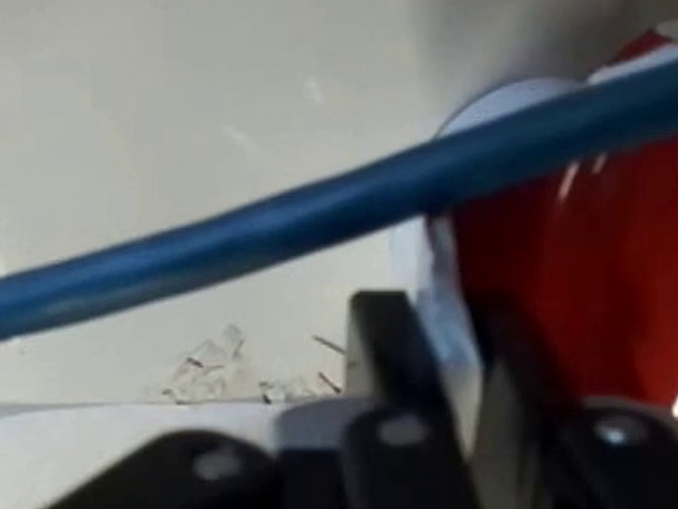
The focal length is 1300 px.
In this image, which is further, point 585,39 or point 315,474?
point 585,39

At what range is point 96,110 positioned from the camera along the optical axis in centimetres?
27.1

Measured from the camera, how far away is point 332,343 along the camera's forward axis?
1.099ft

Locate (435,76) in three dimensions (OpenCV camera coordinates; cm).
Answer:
(2.2, -4.2, 31.3)

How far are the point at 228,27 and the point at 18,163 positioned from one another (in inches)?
2.12

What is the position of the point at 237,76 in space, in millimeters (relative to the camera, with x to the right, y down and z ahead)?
(-23, -39, 285)

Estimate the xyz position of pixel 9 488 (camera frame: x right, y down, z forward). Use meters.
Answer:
(-0.079, 0.056, 0.304)

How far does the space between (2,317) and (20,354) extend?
13.3cm

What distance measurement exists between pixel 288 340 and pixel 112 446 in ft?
0.169

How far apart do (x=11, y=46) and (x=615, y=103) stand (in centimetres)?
14.2

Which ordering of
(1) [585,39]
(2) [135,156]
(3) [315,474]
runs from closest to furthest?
(3) [315,474]
(2) [135,156]
(1) [585,39]

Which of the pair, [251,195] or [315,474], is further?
[251,195]

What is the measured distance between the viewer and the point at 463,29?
0.310m

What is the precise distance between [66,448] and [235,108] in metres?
0.092

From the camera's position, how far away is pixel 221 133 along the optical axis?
0.949 ft

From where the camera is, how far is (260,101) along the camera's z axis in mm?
291

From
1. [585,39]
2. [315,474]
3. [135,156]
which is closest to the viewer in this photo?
[315,474]

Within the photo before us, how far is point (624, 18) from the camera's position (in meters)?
0.335

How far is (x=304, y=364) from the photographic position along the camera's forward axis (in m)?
0.334

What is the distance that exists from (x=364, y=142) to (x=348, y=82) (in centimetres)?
1.7

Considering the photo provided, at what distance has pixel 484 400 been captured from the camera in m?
0.158

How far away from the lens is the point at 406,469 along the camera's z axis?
0.123 m
